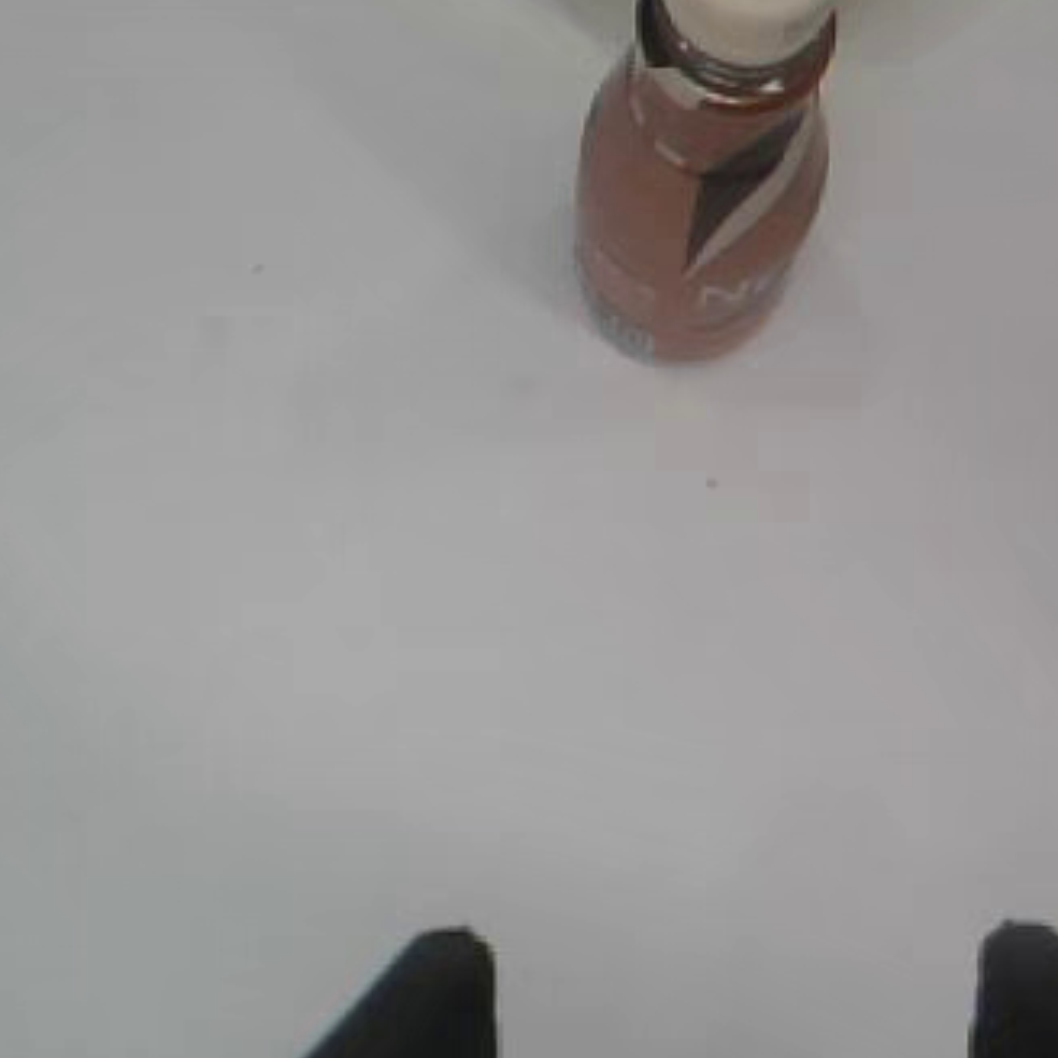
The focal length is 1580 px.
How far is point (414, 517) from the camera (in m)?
0.419
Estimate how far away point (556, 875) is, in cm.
41.2
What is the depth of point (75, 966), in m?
0.397
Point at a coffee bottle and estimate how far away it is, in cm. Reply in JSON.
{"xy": [701, 162], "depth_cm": 32.1}
